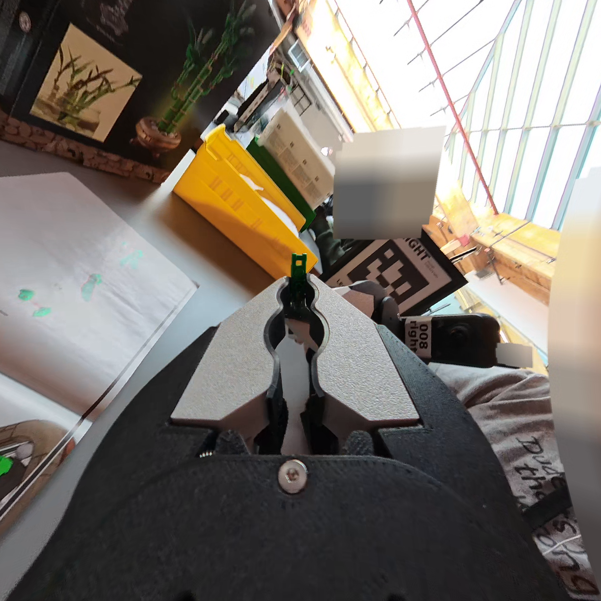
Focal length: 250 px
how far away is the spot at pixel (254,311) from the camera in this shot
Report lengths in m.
~0.103 meters
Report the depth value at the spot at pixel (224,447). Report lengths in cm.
~5.8 centimeters
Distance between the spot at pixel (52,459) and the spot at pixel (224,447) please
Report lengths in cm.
~15.0 centimeters
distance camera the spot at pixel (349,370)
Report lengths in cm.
~7.7 centimeters
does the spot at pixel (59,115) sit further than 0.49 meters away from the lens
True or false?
False
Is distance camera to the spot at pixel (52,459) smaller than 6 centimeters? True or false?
False
